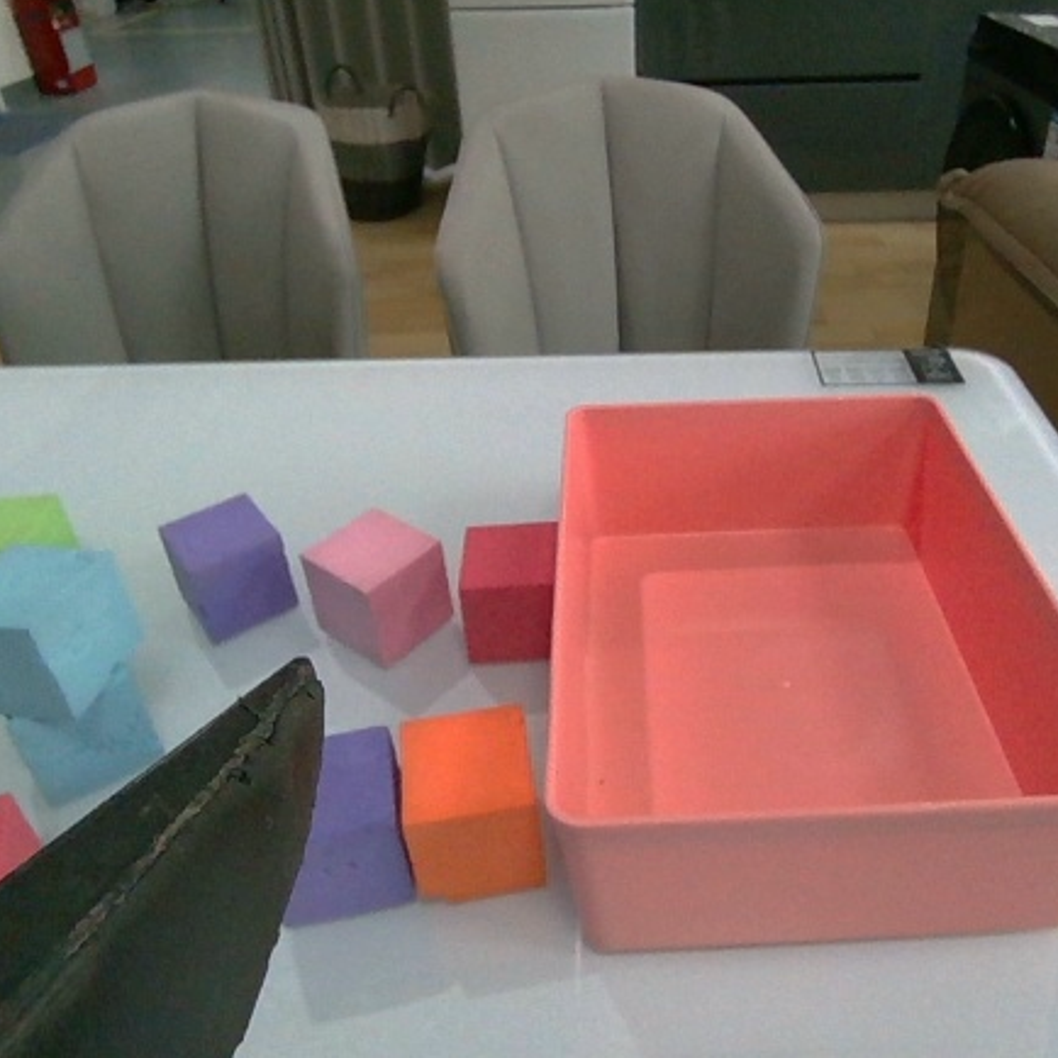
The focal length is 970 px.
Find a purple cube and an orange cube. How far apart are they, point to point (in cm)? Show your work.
Purple cube: pixel (354, 873), depth ≈ 42.2 cm
Orange cube: pixel (466, 776), depth ≈ 42.6 cm
Gap across the image ≈ 6.4 cm
Depth gap = 42.6 − 42.2 = 0.4 cm
Straight-line distance = √(gap across the image² + depth gap²) = √(6.4² + 0.4²) = 6.4 cm
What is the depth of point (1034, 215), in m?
1.44
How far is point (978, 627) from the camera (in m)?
0.55
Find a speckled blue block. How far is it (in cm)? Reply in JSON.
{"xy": [35, 632], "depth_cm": 43.2}
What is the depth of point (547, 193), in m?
1.19
